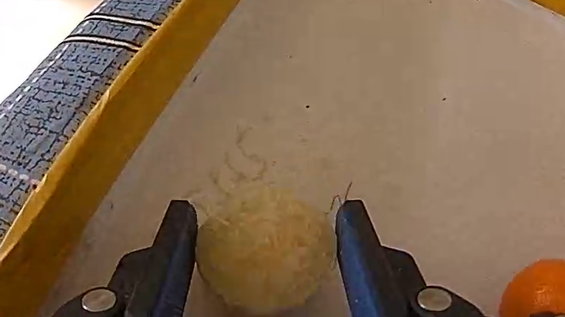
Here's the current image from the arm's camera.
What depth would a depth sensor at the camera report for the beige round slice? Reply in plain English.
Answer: The camera is 4.2 in from the beige round slice.
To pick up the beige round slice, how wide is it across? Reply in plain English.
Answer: 1.3 in
